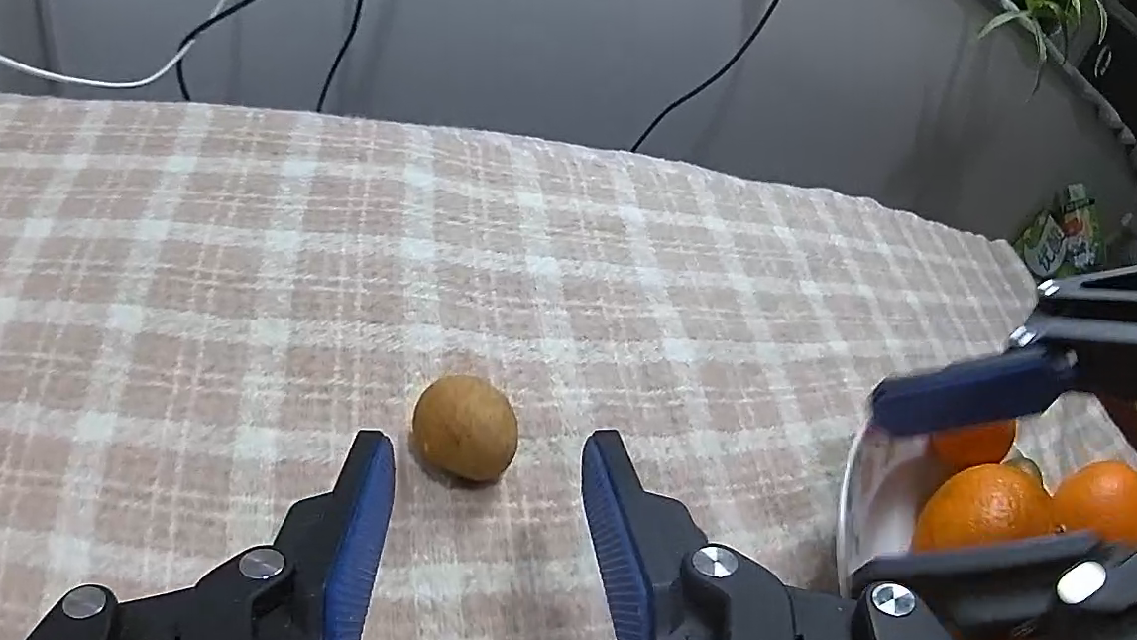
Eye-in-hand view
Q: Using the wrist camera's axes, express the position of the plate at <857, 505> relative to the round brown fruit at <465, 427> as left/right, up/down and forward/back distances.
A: right: 5.0 in, down: 1.4 in, forward: 0.4 in
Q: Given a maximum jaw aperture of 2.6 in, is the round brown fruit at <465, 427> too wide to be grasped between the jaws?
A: nope
